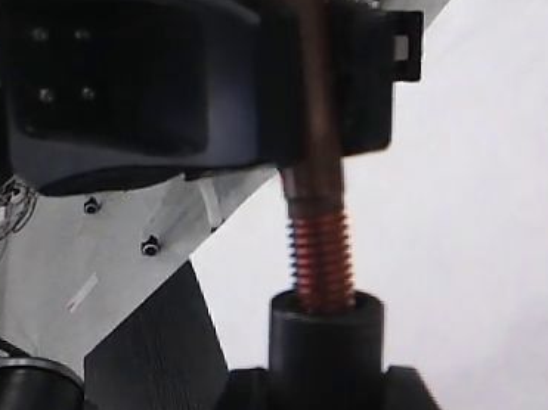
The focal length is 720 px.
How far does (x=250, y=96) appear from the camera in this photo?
106mm

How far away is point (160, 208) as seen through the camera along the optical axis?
2793 mm

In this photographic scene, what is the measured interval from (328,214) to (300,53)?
0.078 feet

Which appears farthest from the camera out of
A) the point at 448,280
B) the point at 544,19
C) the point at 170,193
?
the point at 170,193

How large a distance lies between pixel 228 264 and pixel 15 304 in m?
2.82

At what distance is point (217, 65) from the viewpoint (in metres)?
0.11

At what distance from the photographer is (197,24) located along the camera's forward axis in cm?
11.1

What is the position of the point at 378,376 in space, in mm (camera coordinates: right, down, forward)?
(15, 25, 107)

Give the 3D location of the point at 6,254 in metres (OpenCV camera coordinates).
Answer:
(-1.319, 0.244, 3.703)

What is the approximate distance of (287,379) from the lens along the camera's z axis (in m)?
0.10

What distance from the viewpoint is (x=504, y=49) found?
0.58 metres

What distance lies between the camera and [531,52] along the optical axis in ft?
1.82

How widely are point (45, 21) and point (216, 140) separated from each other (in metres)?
0.04

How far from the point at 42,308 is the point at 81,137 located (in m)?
3.05

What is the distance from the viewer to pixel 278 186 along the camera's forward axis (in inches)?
27.52

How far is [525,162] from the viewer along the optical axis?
49.2cm

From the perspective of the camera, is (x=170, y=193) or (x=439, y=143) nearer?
(x=439, y=143)

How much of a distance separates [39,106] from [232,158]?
0.04 meters

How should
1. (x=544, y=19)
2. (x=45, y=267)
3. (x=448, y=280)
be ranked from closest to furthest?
(x=448, y=280)
(x=544, y=19)
(x=45, y=267)

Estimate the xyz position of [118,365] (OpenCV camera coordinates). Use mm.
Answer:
(-148, 153, 709)

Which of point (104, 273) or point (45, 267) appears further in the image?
point (45, 267)

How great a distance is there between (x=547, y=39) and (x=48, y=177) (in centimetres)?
49.6
